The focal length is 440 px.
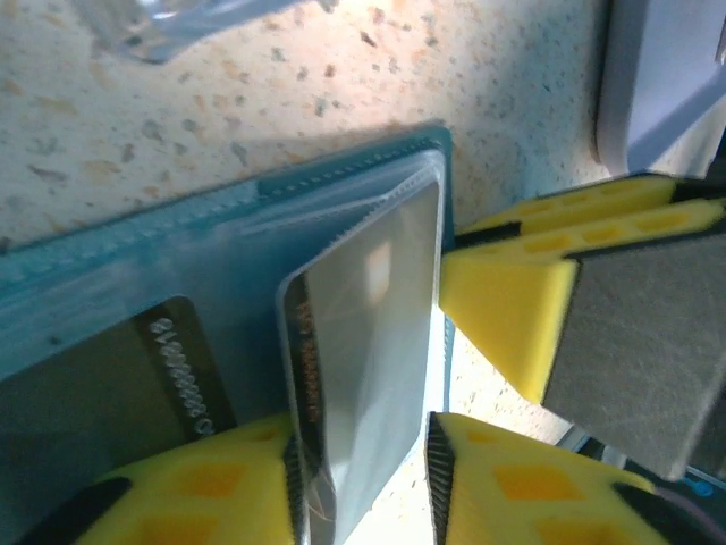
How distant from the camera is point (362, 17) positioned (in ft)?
0.286

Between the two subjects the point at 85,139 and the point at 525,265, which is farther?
the point at 525,265

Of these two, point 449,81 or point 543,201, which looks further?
point 543,201

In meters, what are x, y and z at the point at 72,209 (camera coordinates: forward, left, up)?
(0.062, 0.041, 0.009)

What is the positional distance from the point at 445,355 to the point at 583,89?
11.6 centimetres

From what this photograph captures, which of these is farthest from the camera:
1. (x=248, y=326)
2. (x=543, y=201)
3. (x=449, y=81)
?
(x=543, y=201)

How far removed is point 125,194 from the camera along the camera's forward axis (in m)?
0.066

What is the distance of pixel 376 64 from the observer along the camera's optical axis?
93 millimetres

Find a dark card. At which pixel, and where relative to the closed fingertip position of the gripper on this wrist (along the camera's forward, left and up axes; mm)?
[126, 392], offset (-22, 40, 15)

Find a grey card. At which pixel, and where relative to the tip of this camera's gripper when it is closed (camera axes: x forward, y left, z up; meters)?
(369,342), offset (0.003, 0.000, 0.019)

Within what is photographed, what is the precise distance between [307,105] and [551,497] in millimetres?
77

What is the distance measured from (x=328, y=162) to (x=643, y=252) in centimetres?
6.4

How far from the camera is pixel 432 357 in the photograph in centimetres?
13.4

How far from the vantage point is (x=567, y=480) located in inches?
2.60

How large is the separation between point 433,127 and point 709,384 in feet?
0.270

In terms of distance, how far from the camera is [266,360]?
8.9 centimetres

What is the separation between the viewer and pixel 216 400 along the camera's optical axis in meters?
0.083

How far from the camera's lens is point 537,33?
0.134 metres

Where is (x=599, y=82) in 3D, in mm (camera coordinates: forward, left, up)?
(177, -96, 77)
